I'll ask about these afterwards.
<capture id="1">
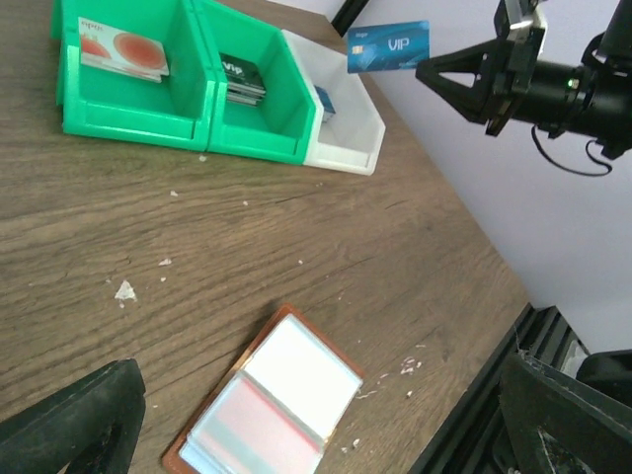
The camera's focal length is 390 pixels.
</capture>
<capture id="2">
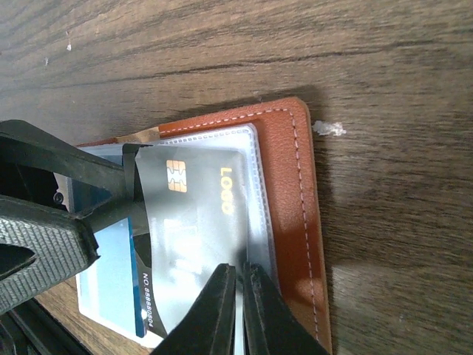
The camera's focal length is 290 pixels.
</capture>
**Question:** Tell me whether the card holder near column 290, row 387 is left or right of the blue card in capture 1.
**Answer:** left

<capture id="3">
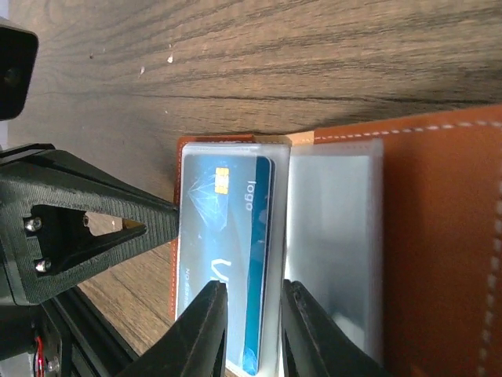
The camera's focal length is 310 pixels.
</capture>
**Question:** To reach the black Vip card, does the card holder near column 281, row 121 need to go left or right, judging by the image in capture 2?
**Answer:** left

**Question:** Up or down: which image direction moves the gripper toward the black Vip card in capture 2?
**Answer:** up

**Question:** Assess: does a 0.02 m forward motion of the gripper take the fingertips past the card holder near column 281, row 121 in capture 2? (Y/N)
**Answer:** Y

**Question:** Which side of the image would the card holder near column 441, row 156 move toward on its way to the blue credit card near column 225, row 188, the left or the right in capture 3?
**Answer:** left

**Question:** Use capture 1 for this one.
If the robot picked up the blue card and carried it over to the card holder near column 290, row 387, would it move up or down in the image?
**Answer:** down

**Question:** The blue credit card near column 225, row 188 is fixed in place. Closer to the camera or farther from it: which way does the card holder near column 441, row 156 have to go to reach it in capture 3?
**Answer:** farther

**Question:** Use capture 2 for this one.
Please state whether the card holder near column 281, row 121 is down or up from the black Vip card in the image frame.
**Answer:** up

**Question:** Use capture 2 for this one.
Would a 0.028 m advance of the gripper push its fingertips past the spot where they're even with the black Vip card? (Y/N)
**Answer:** Y

